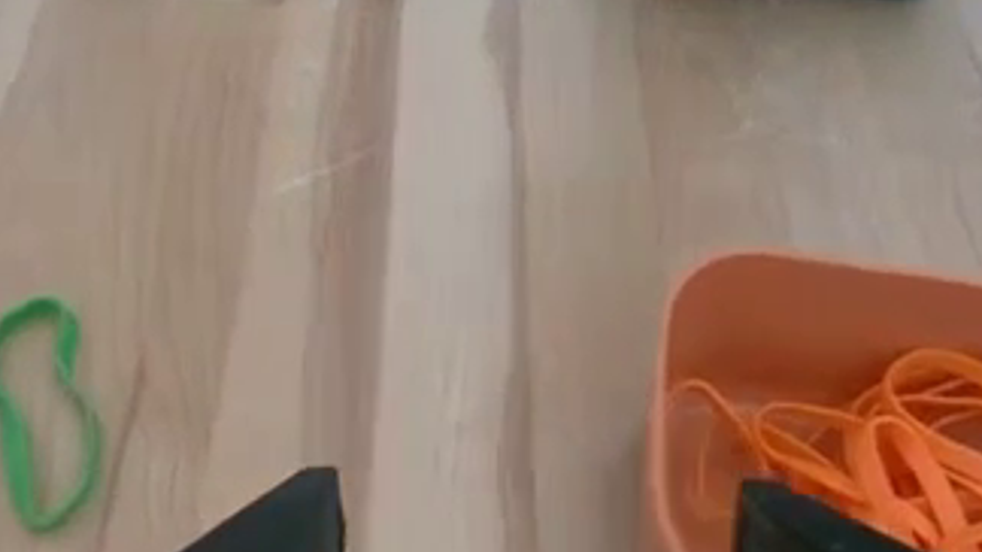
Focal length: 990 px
the orange basket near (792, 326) approach depth from the gripper tips - 0.163 m
the orange basket lateral offset from the gripper axis - right by 0.083 m
